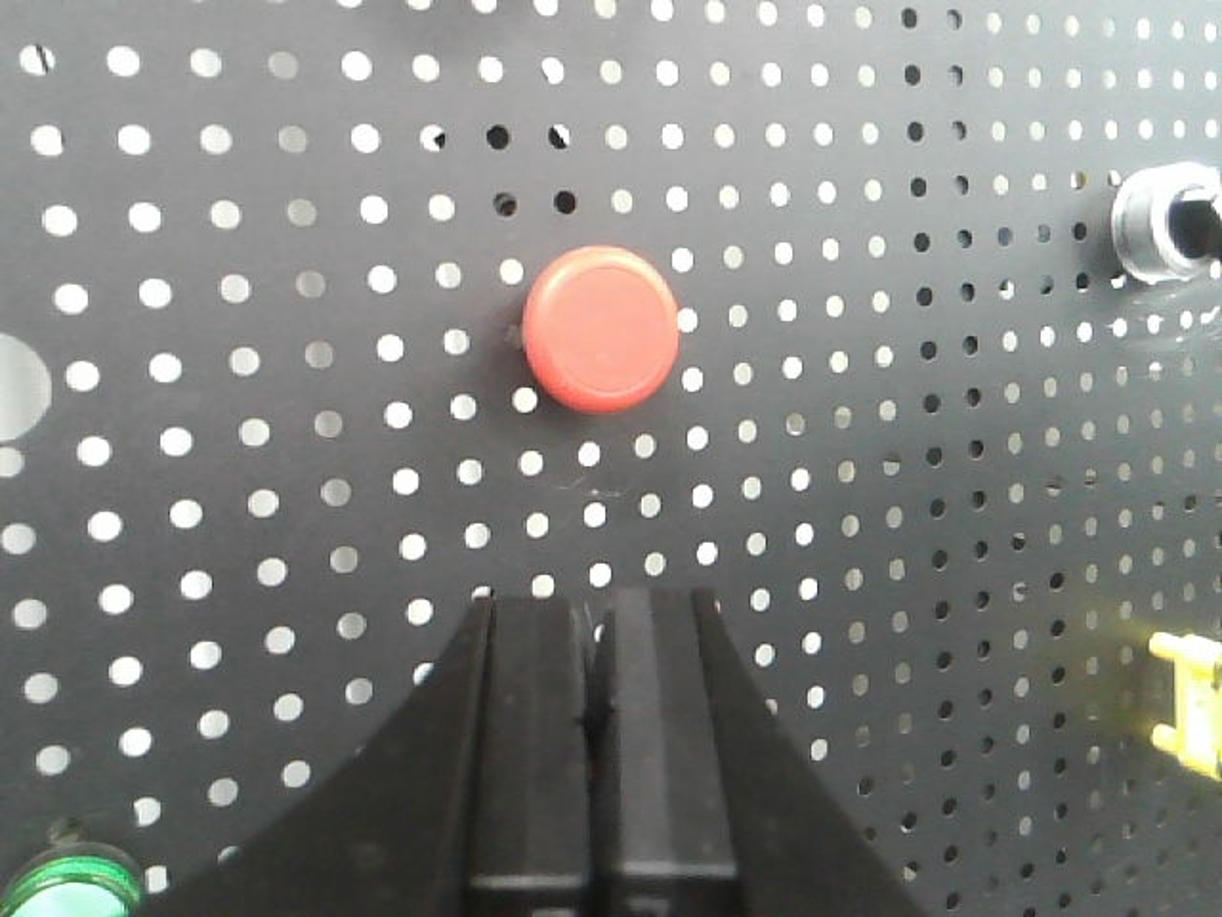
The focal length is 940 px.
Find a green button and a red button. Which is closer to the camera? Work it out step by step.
Green button: at (67, 887), depth ≈ 20.1 cm
Red button: at (602, 329), depth ≈ 22.5 cm
Comparison: 20.1 < 22.5
Answer: green button
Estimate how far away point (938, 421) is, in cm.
29.3
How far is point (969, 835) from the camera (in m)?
0.31
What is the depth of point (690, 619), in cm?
10.3
